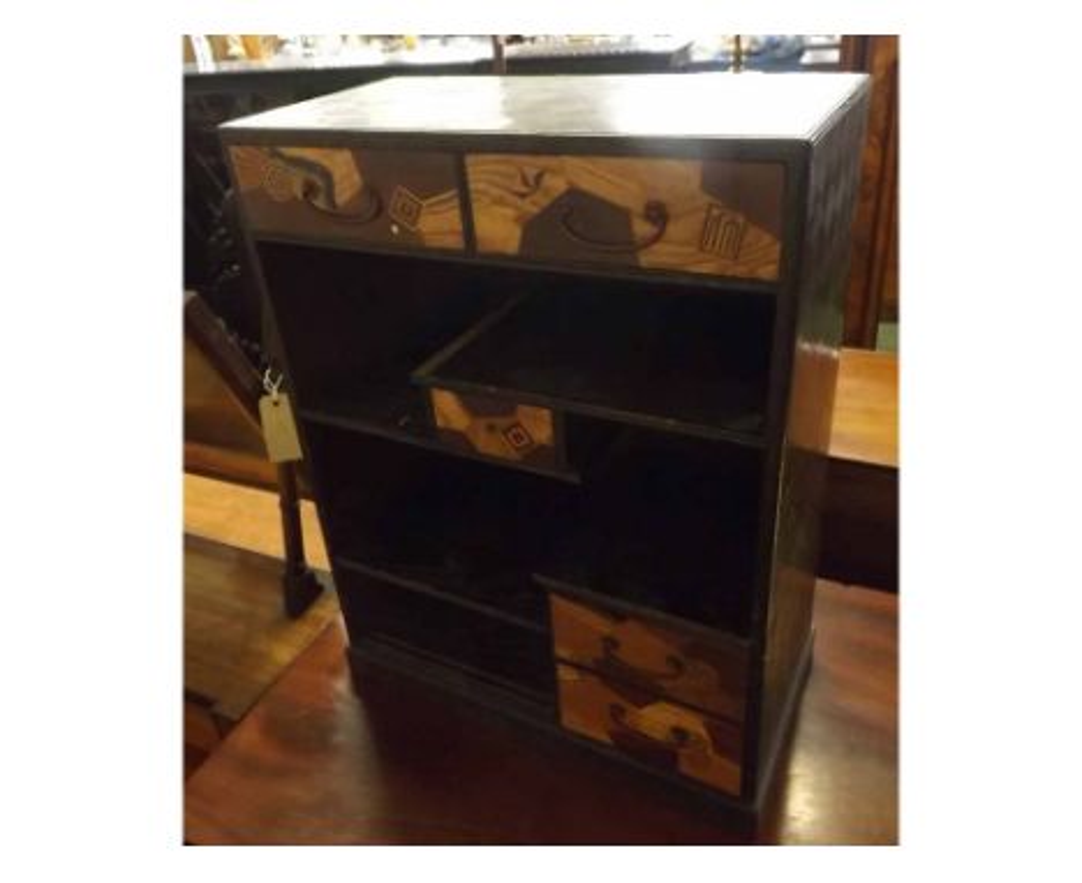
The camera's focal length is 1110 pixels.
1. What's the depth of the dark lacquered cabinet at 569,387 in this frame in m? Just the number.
0.742
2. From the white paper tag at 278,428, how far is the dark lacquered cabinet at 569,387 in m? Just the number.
0.322
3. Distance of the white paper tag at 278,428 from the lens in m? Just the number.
0.952
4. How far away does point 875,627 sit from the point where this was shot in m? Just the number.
0.997
